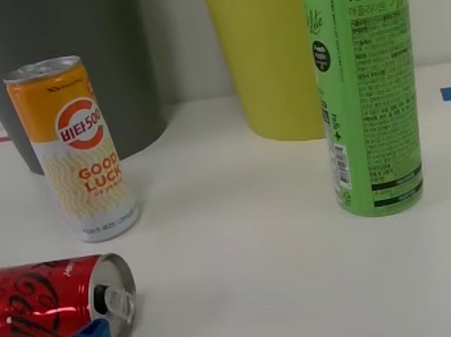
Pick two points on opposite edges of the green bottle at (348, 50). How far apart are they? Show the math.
Actual size ≈ 6.0 cm
Edge pixels: (313, 56), (410, 42)
Size in the image = √((410 − 313)² + (56 − 42)²) = 98 px
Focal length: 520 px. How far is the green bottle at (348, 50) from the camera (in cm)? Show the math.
Distance = focal length × actual size / size in the image = 520 × 6.0 / 98 = 31.8 cm
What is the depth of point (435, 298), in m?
0.28
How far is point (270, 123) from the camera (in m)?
0.51
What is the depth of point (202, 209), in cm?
41.6
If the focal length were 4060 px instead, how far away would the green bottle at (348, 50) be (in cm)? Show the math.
Distance = focal length × actual size / size in the image = 4060 × 6.0 / 98 = 248.6 cm
